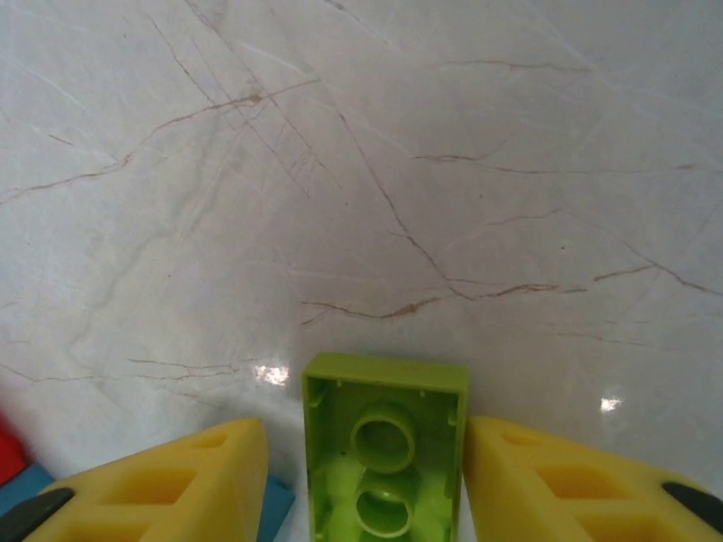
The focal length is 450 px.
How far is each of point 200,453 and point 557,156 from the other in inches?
3.18

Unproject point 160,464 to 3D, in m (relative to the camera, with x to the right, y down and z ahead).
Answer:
(-0.031, 0.031, 0.070)

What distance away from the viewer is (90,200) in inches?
4.23

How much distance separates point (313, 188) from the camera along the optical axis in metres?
0.09

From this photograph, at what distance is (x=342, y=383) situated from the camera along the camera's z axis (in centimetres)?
9.2

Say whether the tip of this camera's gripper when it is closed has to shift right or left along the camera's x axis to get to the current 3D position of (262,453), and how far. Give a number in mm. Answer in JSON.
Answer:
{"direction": "left", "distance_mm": 21}

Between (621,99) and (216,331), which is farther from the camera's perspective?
(216,331)

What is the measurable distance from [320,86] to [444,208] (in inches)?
1.35

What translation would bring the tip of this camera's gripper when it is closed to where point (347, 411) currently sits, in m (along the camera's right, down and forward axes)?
(-0.003, -0.006, 0.001)

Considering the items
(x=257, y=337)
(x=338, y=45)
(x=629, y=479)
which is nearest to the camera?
(x=629, y=479)

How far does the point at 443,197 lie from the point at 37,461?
0.14 metres

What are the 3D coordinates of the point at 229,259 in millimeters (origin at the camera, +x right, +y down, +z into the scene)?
(-29, -3, 101)

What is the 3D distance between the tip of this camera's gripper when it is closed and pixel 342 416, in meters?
0.006

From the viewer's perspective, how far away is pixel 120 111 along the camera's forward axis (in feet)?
0.33

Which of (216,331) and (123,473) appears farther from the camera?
(216,331)

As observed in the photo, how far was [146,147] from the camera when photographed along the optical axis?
10.0cm

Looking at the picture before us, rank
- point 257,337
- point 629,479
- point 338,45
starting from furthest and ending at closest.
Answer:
point 257,337, point 338,45, point 629,479

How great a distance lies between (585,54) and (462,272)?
0.142 feet

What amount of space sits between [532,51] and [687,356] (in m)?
0.06

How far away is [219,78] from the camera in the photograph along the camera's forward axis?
0.09 meters

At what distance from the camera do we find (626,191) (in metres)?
0.08

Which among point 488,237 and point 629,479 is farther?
point 488,237

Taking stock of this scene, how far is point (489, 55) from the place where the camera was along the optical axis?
0.256 ft

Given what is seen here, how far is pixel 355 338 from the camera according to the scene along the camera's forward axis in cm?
9.8

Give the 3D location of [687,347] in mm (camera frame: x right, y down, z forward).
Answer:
(61, 14, 81)

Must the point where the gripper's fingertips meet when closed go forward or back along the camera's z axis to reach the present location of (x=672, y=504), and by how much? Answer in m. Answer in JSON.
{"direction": "back", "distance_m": 0.035}
